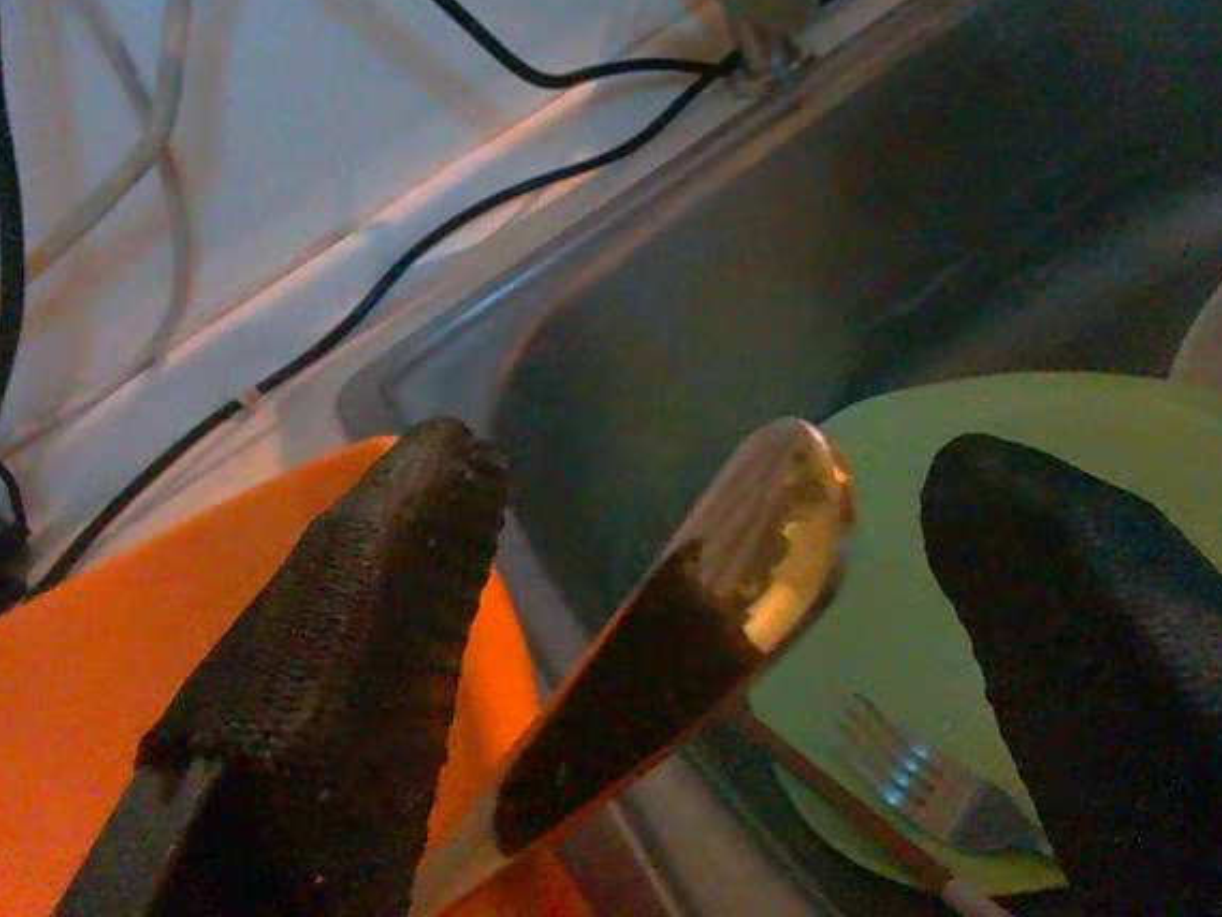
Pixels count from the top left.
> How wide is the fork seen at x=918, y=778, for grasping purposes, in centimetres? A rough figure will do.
3 cm.
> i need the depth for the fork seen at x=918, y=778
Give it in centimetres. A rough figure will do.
32 cm.
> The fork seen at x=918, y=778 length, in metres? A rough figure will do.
0.08 m.
